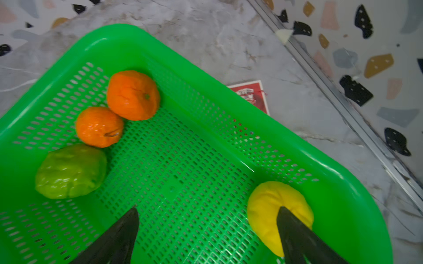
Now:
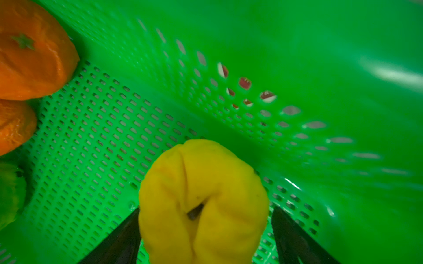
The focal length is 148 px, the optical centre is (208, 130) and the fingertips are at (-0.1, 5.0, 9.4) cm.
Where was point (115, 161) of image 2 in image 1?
[167, 160]
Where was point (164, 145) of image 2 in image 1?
[198, 154]
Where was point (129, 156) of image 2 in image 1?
[176, 158]
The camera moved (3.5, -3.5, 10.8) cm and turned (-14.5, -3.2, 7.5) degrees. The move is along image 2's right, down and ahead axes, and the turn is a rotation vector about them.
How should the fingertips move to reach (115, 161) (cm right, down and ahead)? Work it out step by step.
Match in image 1: (167, 160)
Lens distortion: small
Without the rotation = (167, 160) rotated by (14.5, 3.2, -7.5) degrees = (178, 126)
Parallax in x = 178 - 115 = 63 px
Pixels from centre = 178 - 208 = -30 px
Depth = (focal length * move right - pixels from centre * move ahead) / parallax = (148 * 3.5 - (-30) * 10.8) / 63 = (518 - (-324)) / 63 = 842 / 63 = 13.4 cm
Right of the camera ~ -8.4 cm
Down from the camera ~ 2.6 cm
Offset = (right, down, depth) - fingertips = (-8.4, 2.6, 13.4) - (-0.1, 5.0, 9.4) = (-8.3, -2.4, 4.0) cm
Would closing now pinch that exact spot? no
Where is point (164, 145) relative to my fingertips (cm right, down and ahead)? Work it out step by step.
Match in image 1: (198, 154)
Lens distortion: small
Without the rotation = (198, 154) rotated by (14.5, 3.2, -7.5) degrees = (207, 117)
Parallax in x = 207 - 164 = 43 px
Pixels from centre = 207 - 208 = -1 px
Depth = (focal length * move right - pixels from centre * move ahead) / parallax = (148 * 3.5 - (-1) * 10.8) / 43 = (518 - (-10.8)) / 43 = 528.8 / 43 = 12.3 cm
Right of the camera ~ -3.6 cm
Down from the camera ~ 1.1 cm
Offset = (right, down, depth) - fingertips = (-3.6, 1.1, 12.3) - (-0.1, 5.0, 9.4) = (-3.5, -3.9, 2.9) cm
Would closing now pinch that exact spot? no
